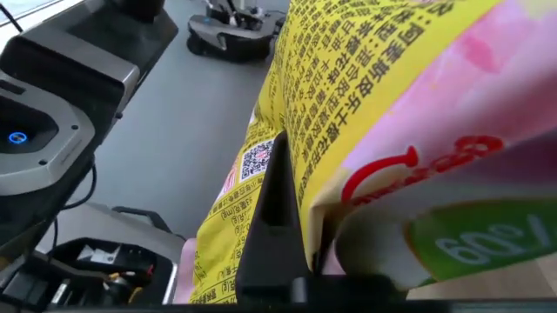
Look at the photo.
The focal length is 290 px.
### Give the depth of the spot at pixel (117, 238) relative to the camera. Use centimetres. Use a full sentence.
The camera is separated from the spot at pixel (117, 238) by 82.8 centimetres.

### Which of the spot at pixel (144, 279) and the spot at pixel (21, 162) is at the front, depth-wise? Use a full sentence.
In the comparison between the spot at pixel (144, 279) and the spot at pixel (21, 162), the closer to the camera is the spot at pixel (21, 162).

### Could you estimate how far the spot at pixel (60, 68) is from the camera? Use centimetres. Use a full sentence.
The depth of the spot at pixel (60, 68) is 38.2 centimetres.

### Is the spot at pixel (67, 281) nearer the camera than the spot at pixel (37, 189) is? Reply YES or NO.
NO

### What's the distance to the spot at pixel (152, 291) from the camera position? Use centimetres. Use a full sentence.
In camera coordinates, the spot at pixel (152, 291) has a depth of 77.3 centimetres.

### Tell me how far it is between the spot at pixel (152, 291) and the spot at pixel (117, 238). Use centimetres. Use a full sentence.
The spot at pixel (117, 238) lies at a distance from the spot at pixel (152, 291) of about 19.0 centimetres.

